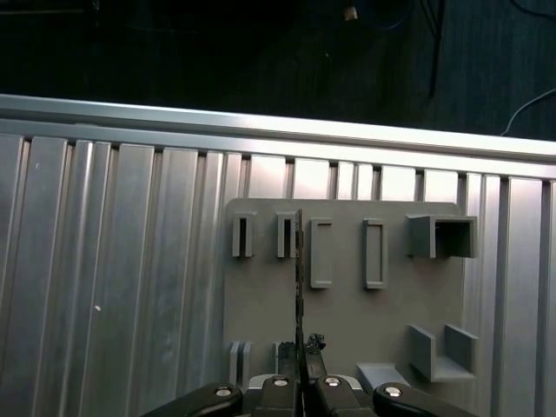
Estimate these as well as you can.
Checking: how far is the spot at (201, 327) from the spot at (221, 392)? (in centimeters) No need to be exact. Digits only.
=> 20
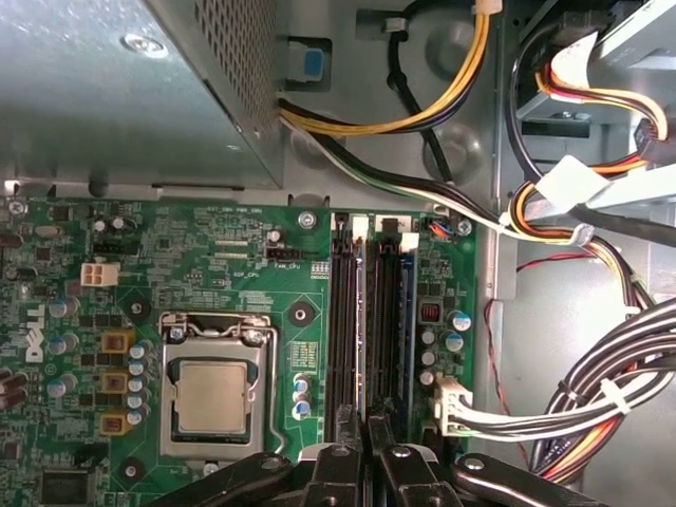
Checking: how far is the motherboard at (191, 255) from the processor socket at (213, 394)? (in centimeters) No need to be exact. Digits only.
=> 6
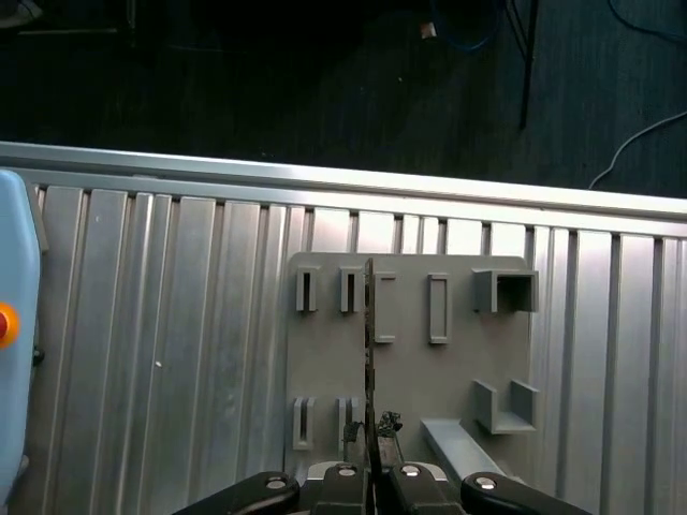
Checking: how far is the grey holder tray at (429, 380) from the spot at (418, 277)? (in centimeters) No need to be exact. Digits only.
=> 9
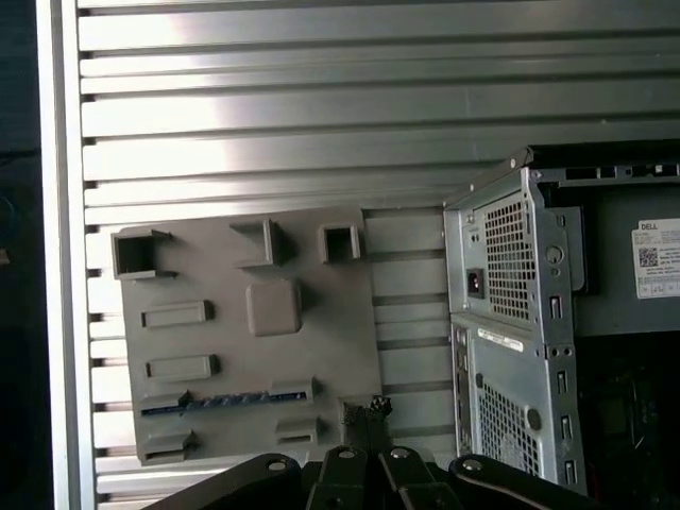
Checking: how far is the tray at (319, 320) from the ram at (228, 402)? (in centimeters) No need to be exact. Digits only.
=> 10
